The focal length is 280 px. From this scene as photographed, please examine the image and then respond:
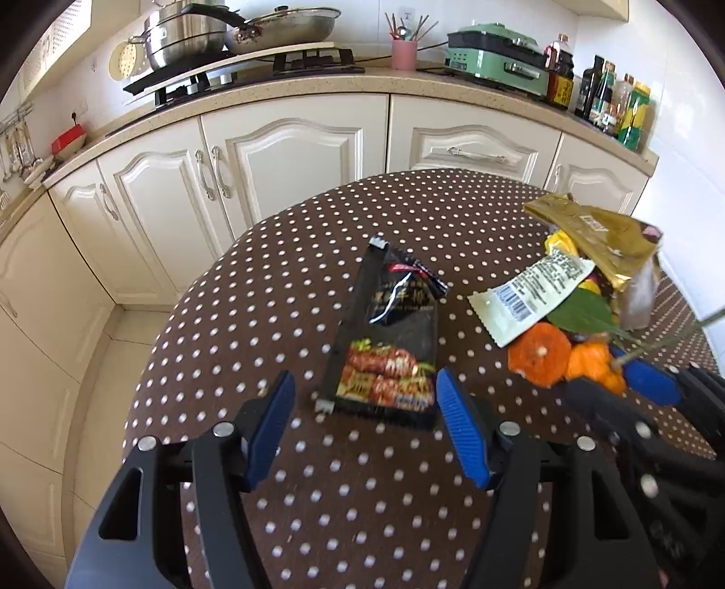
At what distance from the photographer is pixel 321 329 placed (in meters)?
0.15

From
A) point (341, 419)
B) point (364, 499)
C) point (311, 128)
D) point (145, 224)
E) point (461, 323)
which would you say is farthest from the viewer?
point (145, 224)

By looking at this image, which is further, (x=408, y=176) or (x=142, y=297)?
(x=142, y=297)

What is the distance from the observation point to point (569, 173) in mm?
515

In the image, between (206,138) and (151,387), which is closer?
(151,387)

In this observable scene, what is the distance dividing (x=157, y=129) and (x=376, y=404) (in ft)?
2.44

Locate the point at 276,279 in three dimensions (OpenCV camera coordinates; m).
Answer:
(-0.057, -0.016, 0.174)

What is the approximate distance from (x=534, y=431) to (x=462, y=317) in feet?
0.26

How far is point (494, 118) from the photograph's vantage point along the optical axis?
0.45 m

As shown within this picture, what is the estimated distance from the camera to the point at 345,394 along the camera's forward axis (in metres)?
0.12

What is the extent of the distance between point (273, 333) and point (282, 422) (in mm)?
66

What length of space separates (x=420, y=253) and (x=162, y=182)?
2.411 feet

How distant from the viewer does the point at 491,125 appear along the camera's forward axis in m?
0.46

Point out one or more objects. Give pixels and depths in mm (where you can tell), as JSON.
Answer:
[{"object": "black snack wrapper", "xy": [389, 344], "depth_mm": 139}, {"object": "brown polka-dot table", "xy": [281, 281], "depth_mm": 172}, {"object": "green leaf", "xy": [584, 312], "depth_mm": 124}, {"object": "green appliance", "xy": [498, 54]}]

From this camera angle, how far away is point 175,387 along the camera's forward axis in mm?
124

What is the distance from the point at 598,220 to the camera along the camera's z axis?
0.15 meters

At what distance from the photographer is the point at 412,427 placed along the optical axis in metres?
0.12

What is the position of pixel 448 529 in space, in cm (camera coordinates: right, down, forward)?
(3.6, 9.6, 8.6)
